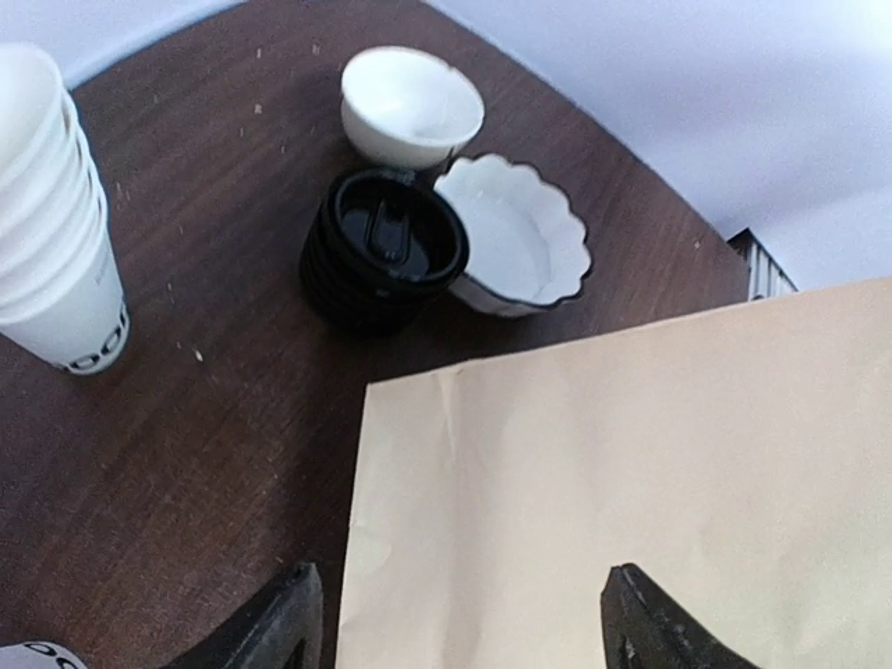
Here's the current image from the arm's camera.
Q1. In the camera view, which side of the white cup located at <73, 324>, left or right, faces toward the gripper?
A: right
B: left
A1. A

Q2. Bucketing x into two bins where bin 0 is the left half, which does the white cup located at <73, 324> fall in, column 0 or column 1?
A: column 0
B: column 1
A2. A

